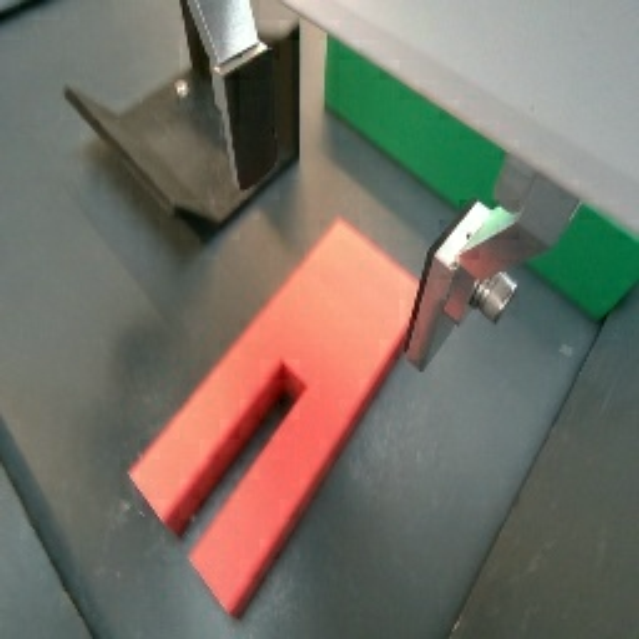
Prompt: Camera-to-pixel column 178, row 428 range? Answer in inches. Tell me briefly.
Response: It's roughly 7 inches from the lens.

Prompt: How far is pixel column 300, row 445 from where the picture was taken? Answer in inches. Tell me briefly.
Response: Around 7 inches.

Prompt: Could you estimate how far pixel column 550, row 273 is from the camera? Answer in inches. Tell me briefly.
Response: It's 10 inches away.

